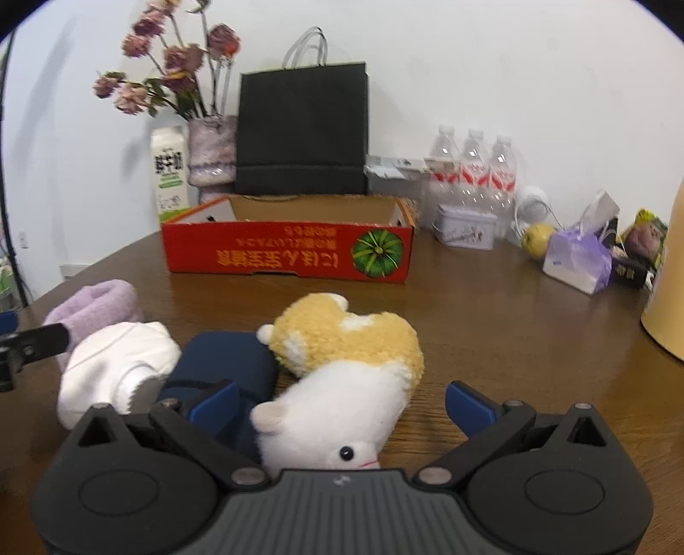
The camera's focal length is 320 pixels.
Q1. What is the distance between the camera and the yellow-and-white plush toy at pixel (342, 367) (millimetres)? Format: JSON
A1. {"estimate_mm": 159}

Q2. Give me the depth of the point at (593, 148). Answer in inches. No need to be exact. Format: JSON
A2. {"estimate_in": 19}

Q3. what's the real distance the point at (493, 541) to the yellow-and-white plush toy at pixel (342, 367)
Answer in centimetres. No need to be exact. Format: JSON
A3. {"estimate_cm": 12}

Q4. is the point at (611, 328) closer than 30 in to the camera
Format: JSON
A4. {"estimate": true}

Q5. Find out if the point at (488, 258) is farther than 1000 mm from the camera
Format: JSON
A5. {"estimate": false}

